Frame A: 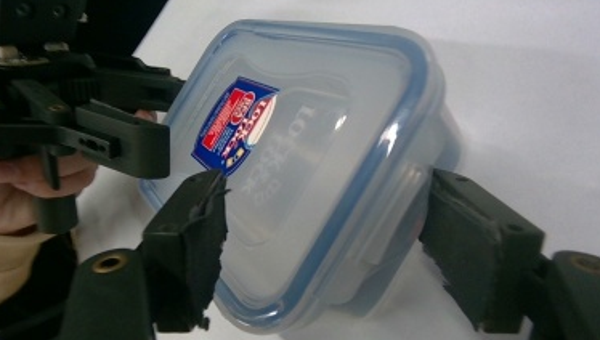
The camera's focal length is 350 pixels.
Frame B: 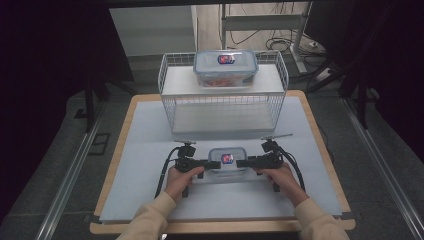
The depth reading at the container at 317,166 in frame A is 9.6 centimeters.
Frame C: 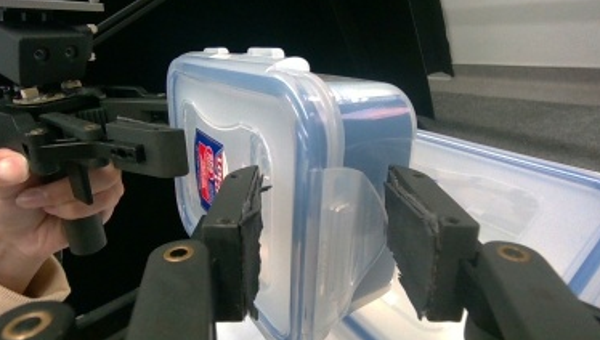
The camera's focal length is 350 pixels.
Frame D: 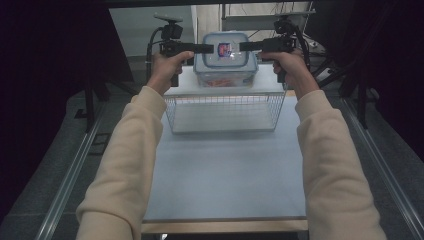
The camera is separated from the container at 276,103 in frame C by 9.5 centimeters.
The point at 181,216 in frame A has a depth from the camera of 7.2 centimeters.
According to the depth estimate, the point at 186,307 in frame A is 6.9 centimeters from the camera.
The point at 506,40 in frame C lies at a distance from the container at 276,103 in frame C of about 176.3 centimeters.
